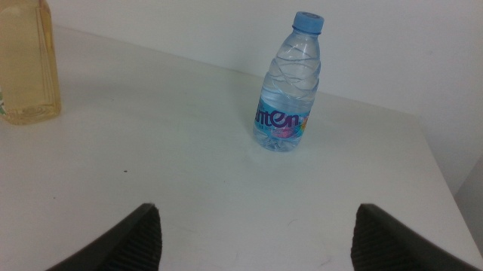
Query: So in this frame, is the bottle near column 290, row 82 off to the right or the left of the gripper?
Result: right
Query: If the gripper moves 0.2 meters straight forward, do its fingertips undershoot the position level with the bottle? Write 1 for yes and 0 for no.
Result: 1
Query: Could you check whether the blue cap near column 307, row 21 is right or left of the gripper in this image?
Result: right
